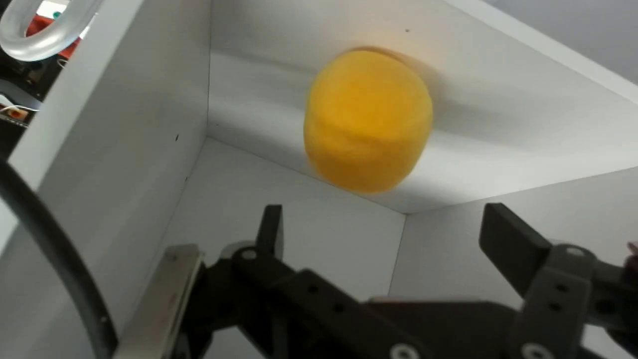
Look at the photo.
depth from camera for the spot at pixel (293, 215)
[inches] Roughly 15.1 in.
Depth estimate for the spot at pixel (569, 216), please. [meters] Roughly 0.226 m.
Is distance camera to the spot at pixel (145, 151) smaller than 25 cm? Yes.
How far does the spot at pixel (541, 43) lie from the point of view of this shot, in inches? Roughly 5.9 in.
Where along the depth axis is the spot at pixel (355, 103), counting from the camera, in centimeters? Roughly 15.9 cm.
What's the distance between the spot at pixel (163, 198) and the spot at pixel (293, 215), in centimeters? Roughly 14.9 cm.
